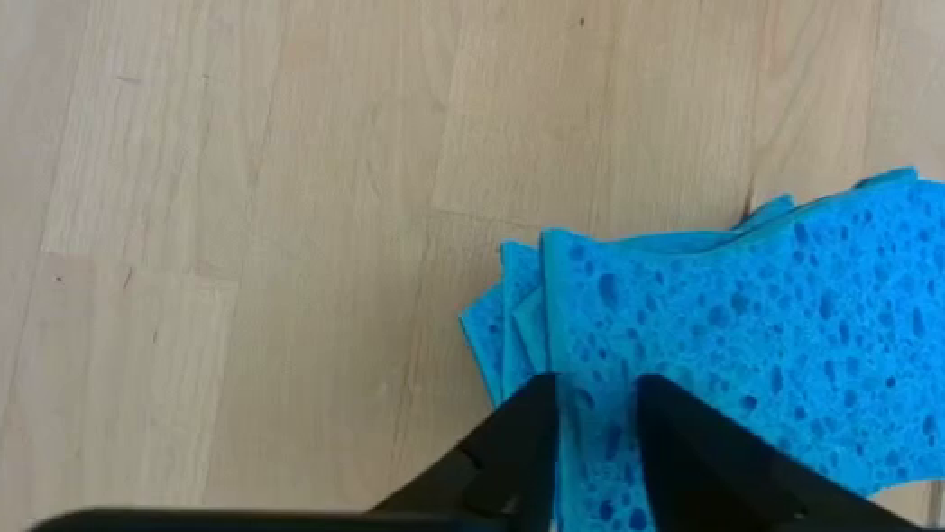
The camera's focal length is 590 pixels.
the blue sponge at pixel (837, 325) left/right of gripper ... right
